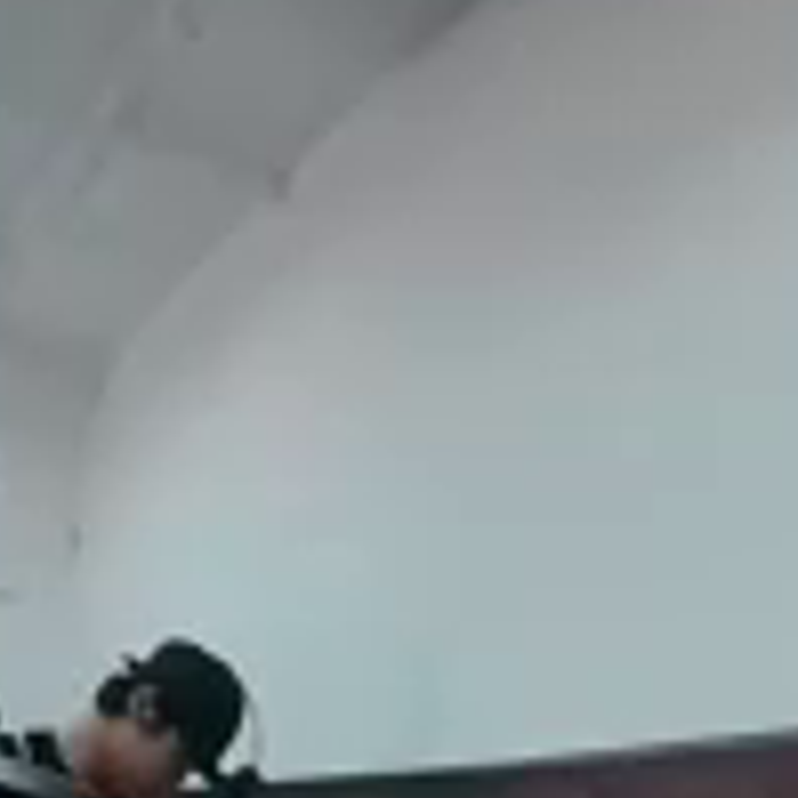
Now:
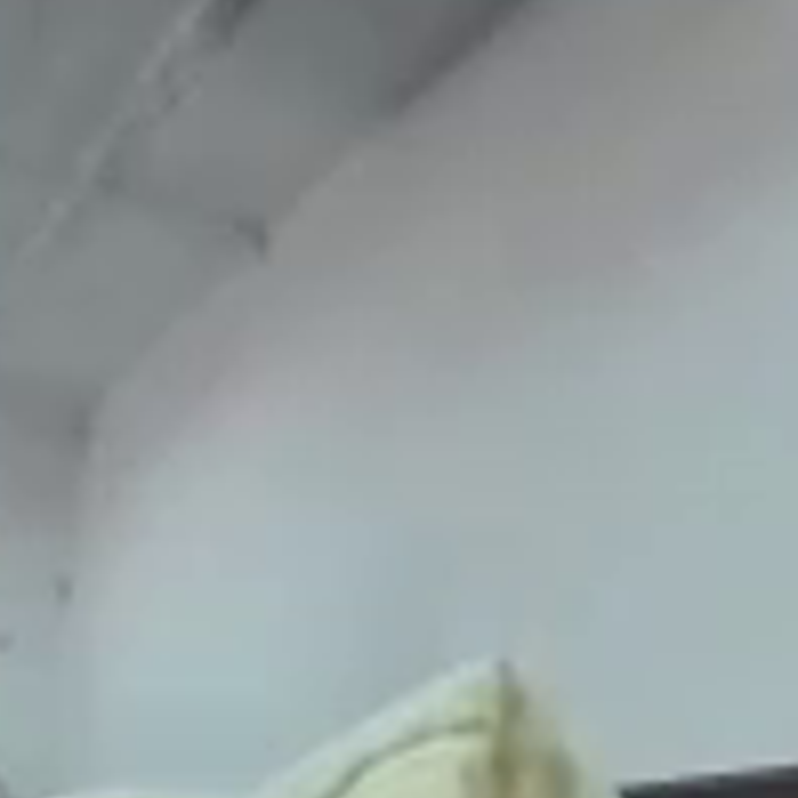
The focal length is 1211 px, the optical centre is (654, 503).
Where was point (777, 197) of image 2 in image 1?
out of view
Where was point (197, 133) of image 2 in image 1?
[218, 68]
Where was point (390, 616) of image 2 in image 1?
[407, 565]
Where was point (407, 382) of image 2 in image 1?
[428, 324]
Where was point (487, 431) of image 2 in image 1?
[511, 372]
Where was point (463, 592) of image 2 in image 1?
[483, 539]
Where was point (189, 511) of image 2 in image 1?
[203, 459]
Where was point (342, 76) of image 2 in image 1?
[369, 5]
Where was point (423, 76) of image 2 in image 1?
[451, 11]
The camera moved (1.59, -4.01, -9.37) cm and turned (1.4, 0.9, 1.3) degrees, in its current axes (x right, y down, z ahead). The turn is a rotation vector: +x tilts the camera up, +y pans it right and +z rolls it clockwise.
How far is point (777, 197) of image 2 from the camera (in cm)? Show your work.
In image 1: out of view, so can't triangulate
Depth ≈ 173.8 cm
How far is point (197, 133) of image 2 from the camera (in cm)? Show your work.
In image 1: (218, 68)
Lens distortion: too large to triangulate
Depth ≈ 298.0 cm
